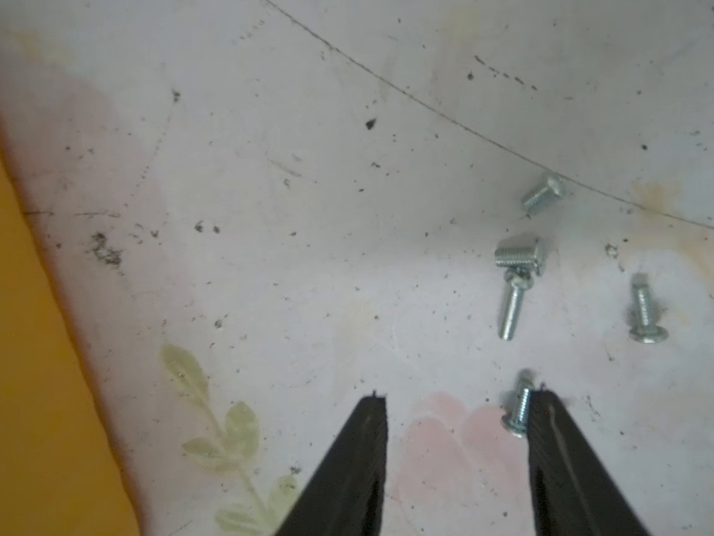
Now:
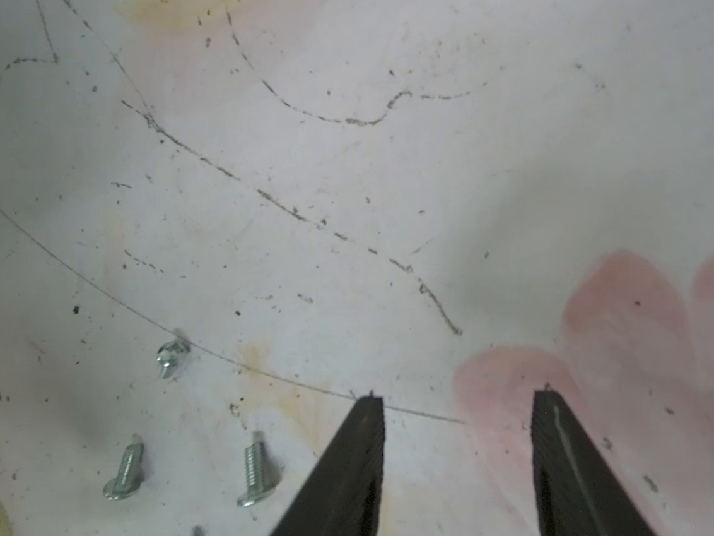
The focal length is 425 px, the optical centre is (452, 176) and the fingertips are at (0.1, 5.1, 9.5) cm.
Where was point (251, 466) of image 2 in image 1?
[645, 305]
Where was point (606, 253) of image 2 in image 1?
out of view
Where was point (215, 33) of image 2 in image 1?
out of view
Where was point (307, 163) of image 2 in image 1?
out of view
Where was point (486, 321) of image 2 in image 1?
out of view
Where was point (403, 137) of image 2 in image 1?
out of view
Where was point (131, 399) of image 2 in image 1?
[449, 236]
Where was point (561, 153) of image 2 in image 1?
out of view
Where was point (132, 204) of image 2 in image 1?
out of view
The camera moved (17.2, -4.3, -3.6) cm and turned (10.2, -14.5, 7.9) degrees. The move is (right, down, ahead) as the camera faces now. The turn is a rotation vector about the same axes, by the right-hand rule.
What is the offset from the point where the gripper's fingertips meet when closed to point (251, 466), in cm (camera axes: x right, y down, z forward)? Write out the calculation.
In image 1: (645, 305)
Lens distortion: small
Corrected for the turn = (645, 305) rotated by (-10.2, 14.5, -7.9) degrees = (846, 382)
Shift in x = 846 - 251 = 595 px
Pixels from centre = 846 - 452 = 394 px
Depth = (focal length * move right - pixels from centre * move ahead) / shift = (425 * 17.2 - 394 * (-3.6)) / 595 = (7310 - (-1418.4)) / 595 = 8728.4 / 595 = 14.7 cm
Right of the camera ≈ -7.0 cm
Down from the camera ≈ 9.4 cm
Offset = (right, down, depth) - fingertips = (-7.0, 9.4, 14.7) - (0.1, 5.1, 9.5) = (-7.1, 4.3, 5.2) cm
Would closing now pinch that exact spot? no
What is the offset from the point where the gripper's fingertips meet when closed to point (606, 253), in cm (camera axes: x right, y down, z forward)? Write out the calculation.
In image 1: out of view, so can't triangulate
Depth ≈ 11.2 cm
Right of the camera = (x - centre x) * depth / focal length = (606 - 452) * 11.2 / 425 = 4.1 cm
Down from the camera = (y - centre y) * depth / focal length = (253 - 176) * 11.2 / 425 = 2.0 cm
Offset = (right, down, depth) - fingertips = (4.1, 2.0, 11.2) - (0.1, 5.1, 9.5) = (4.0, -3.1, 1.7) cm
Would closing now pinch that exact spot? no
